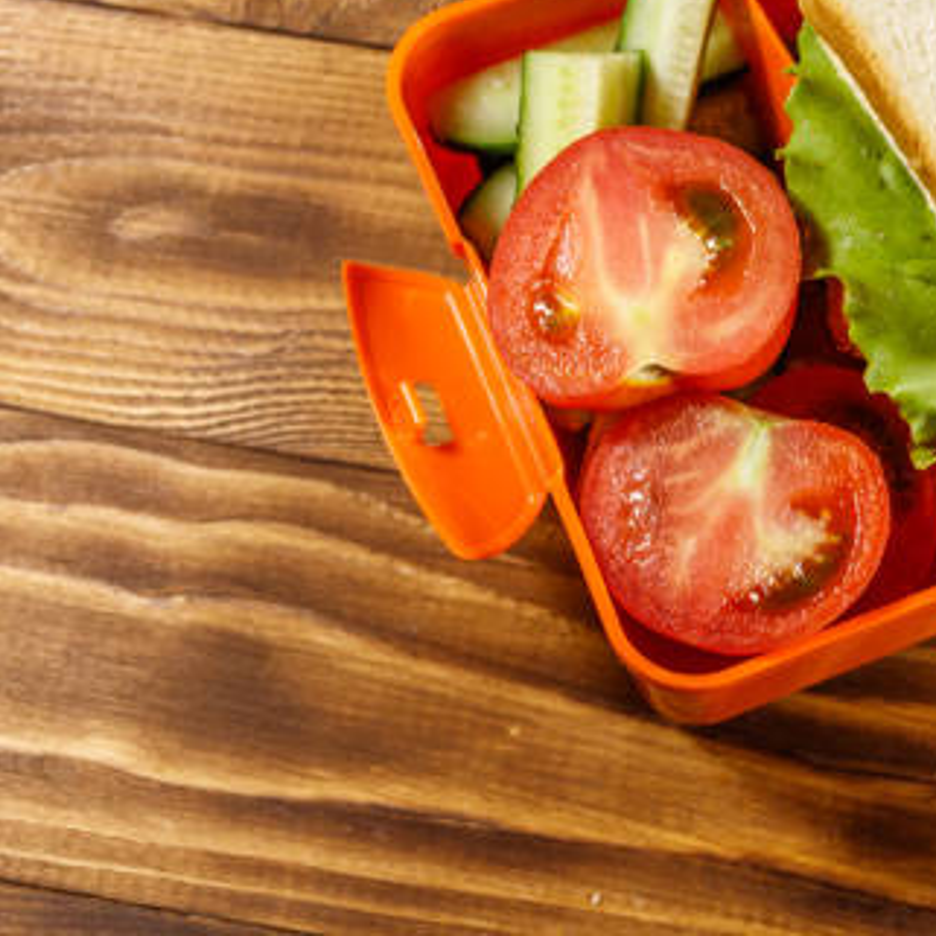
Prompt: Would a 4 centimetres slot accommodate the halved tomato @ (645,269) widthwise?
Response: Nope

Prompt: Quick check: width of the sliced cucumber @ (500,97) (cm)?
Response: 1.7

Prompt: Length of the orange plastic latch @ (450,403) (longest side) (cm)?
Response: 6.6

